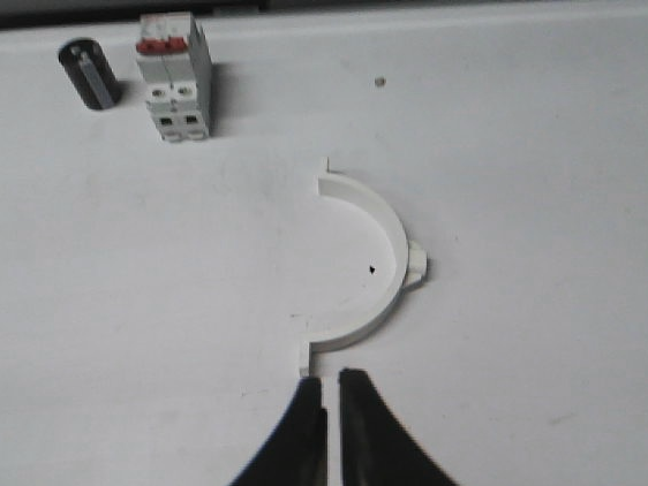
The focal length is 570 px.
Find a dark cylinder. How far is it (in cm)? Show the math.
Location: (83, 60)
Edges: (74, 84), (108, 64)
Span in the image = sqrt((108 - 74)^2 + (84 - 64)^2) = 39 px
True span: about 2.7 cm
Depth = focal length * true span / span in the image = 570 * 2.7 / 39 = 39.5 cm
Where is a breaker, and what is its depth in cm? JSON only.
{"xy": [173, 58], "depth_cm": 36.5}
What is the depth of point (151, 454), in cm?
31.1
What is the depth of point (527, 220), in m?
0.375
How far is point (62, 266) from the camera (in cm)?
36.6
